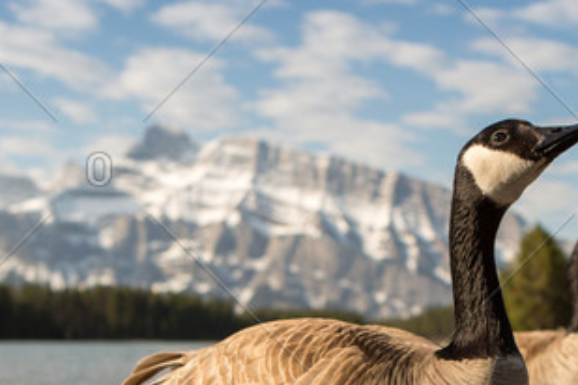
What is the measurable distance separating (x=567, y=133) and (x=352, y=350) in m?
2.01

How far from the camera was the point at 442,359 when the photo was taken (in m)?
5.57

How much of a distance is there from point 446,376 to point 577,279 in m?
6.48

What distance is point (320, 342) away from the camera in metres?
6.09

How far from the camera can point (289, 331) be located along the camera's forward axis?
6.39 m

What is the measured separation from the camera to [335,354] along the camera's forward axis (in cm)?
587

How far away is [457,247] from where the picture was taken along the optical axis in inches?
238

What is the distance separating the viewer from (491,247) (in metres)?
5.95

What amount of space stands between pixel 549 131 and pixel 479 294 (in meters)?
1.18

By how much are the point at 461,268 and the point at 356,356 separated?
0.95m

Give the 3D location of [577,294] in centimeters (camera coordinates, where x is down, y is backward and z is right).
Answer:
(131, -1101, 371)

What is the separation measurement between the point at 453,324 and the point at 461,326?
26cm

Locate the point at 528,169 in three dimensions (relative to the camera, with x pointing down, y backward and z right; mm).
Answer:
(-151, -5516, 1525)

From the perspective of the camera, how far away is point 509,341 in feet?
18.2

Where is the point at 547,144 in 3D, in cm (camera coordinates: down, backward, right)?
(-30, -533, 159)

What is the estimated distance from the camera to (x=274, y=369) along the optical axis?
237 inches

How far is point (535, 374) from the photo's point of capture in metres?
10.1
